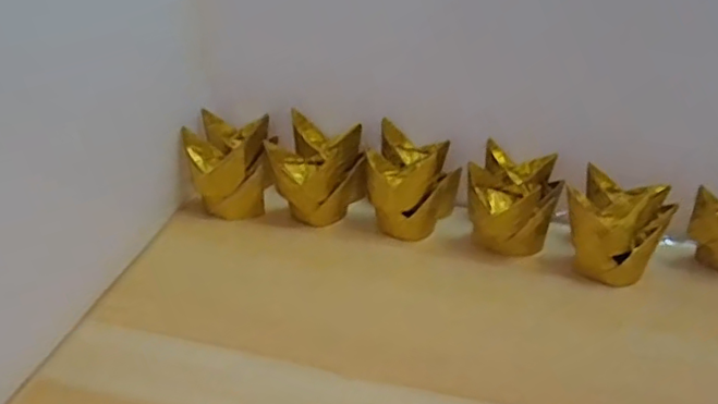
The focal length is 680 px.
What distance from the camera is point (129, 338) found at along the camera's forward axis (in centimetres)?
43.8

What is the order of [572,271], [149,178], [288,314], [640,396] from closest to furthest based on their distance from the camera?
[640,396] < [288,314] < [572,271] < [149,178]

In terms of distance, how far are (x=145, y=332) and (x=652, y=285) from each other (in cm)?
35.1

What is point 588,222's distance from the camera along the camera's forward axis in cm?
47.0

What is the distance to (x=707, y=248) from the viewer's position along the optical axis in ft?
1.605

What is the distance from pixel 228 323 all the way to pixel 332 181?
5.57 inches

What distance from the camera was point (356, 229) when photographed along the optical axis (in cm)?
53.7

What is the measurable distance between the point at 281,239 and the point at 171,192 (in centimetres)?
10.8

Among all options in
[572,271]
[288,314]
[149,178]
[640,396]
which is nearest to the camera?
[640,396]

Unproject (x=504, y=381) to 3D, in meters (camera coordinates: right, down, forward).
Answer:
(0.091, 0.112, 0.419)

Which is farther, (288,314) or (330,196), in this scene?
(330,196)

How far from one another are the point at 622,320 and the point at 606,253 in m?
0.048

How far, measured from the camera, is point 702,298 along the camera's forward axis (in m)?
0.468

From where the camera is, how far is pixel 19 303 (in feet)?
1.611

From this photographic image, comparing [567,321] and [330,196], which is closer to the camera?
[567,321]

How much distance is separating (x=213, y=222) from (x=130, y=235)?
0.209ft

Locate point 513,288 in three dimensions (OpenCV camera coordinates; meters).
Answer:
(0.111, 0.061, 0.482)

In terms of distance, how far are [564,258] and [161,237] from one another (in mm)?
311

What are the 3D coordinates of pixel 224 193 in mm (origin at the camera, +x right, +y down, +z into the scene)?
(-105, -7, 545)

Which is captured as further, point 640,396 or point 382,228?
point 382,228

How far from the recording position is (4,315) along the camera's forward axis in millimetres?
482

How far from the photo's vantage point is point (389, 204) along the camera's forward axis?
1.703ft

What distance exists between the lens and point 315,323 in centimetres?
44.6
